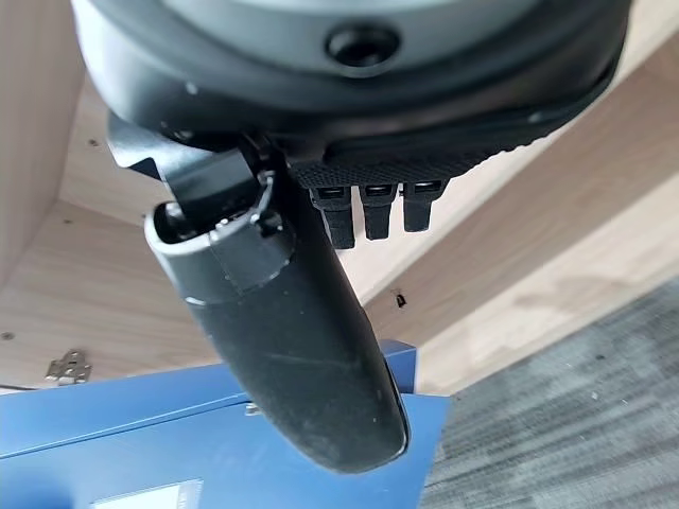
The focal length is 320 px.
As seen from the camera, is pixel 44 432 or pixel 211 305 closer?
pixel 211 305

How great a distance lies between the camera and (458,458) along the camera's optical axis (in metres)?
0.697

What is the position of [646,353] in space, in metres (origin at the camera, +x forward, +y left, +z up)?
(0.503, -0.484, -0.139)

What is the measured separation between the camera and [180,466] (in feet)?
0.649

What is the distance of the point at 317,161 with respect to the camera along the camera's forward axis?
0.223 feet

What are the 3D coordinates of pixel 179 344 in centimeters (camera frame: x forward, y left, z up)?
(55.1, 27.2, -13.5)

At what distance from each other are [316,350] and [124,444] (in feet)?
0.579

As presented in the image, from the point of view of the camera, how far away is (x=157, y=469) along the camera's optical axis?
7.64 inches

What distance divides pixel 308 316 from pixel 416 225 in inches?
3.02

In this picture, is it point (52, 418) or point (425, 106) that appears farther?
point (52, 418)

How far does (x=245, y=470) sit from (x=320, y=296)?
0.201 metres

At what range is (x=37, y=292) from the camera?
473mm

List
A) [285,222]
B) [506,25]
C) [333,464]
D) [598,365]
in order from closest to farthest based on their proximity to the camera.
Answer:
[506,25] < [285,222] < [333,464] < [598,365]

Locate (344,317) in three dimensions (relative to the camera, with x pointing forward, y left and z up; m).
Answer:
(0.076, -0.001, -0.012)

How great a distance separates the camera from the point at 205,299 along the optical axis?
6.4cm

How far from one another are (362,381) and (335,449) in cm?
2.2

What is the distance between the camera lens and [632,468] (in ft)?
1.568

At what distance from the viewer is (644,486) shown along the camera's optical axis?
46.2cm

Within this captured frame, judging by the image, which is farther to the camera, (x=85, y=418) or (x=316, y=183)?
(x=85, y=418)

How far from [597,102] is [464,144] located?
744mm

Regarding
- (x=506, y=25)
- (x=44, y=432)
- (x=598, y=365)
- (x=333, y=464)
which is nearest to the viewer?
(x=506, y=25)

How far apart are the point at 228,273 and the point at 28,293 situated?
0.591 meters

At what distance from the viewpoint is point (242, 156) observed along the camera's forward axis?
0.192 feet
